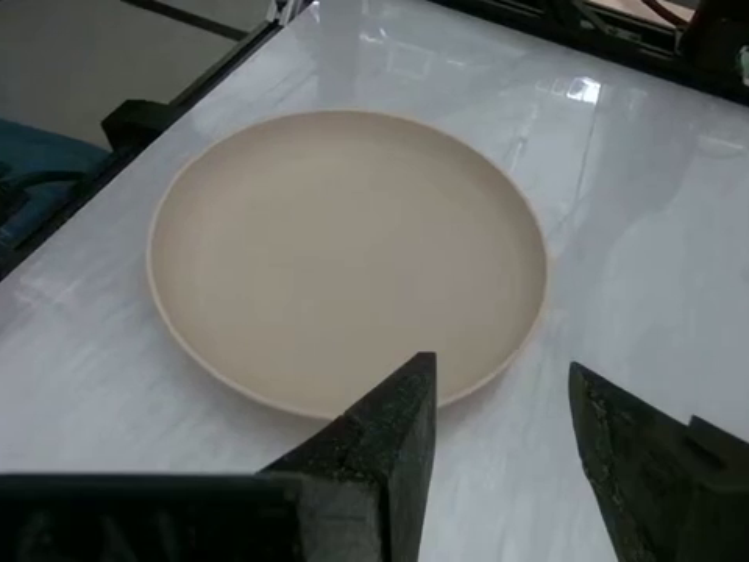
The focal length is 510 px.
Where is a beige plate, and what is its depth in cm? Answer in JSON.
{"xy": [348, 258], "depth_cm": 27.5}
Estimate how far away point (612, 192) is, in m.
0.35
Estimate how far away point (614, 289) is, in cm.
29.8
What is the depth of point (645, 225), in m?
0.34
